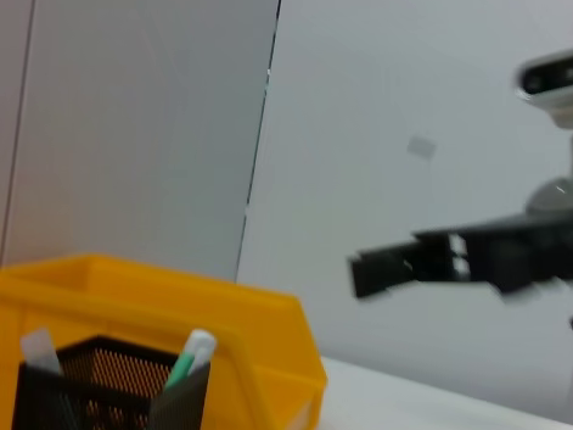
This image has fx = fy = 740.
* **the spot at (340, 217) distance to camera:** 35 in.
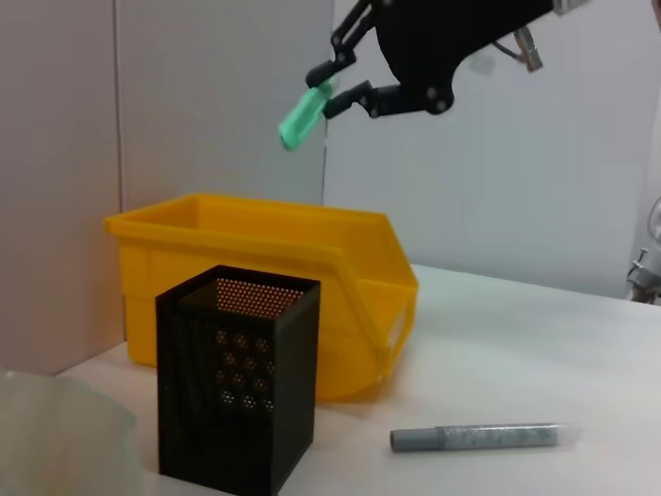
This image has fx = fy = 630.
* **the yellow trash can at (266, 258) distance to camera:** 17 in.
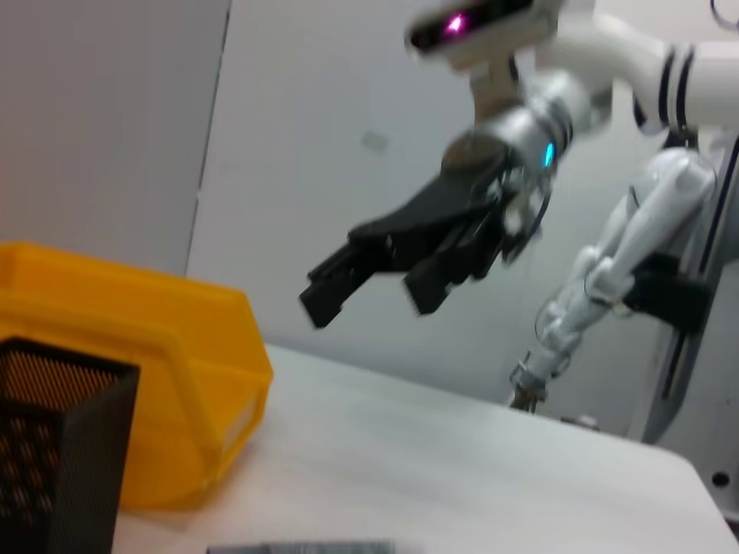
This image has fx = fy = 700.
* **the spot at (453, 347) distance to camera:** 33 in.
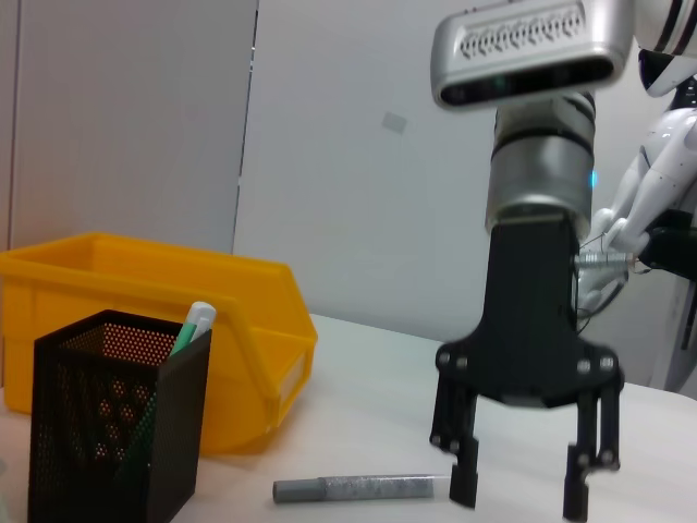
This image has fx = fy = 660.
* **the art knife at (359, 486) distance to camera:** 18 in.
